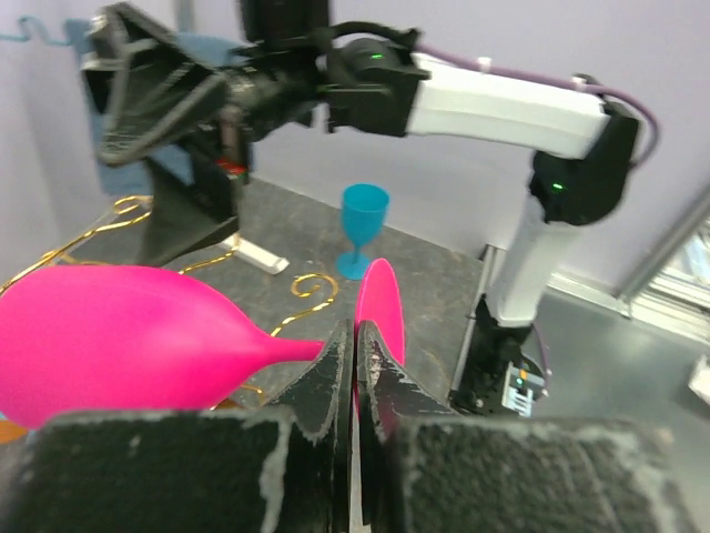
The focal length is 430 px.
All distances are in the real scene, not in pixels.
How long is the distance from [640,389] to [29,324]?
87.6 centimetres

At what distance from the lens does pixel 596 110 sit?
1.247 ft

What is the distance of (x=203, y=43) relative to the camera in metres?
0.548

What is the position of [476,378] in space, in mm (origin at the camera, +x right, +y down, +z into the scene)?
(185, 181, 697)

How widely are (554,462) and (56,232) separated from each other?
886 mm

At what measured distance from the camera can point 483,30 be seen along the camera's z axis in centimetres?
69.6

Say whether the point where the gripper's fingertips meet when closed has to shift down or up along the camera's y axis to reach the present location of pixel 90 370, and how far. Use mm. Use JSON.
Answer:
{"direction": "down", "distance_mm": 21}

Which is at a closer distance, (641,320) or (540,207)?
(540,207)

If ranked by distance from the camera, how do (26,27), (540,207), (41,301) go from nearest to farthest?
(41,301) → (540,207) → (26,27)

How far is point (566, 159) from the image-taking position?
0.427m

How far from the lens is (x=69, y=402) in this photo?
0.543ft

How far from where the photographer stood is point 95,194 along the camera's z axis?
786 millimetres

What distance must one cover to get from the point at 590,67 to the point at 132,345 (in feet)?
2.505

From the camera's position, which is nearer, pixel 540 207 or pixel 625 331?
pixel 540 207

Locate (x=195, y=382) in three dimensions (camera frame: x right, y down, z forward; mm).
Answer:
(-66, 46, 171)

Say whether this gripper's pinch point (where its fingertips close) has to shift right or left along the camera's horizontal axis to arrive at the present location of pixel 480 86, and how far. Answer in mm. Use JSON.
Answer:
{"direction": "right", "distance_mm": 102}

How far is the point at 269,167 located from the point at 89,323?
35.85 inches

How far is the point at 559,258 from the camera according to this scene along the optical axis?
0.532 metres

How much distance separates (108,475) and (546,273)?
1.885 ft

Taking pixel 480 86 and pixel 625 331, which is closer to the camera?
pixel 480 86

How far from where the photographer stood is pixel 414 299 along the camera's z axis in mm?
819

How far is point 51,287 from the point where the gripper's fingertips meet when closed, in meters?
0.135

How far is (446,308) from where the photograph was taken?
2.674ft

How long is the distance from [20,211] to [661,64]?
1000 millimetres

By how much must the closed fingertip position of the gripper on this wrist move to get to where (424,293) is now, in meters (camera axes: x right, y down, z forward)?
(0.122, 0.034, 0.683)

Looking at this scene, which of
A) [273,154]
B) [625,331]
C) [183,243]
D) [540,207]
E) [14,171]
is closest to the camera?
[183,243]

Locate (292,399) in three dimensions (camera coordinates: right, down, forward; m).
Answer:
(-0.013, 0.025, 0.080)
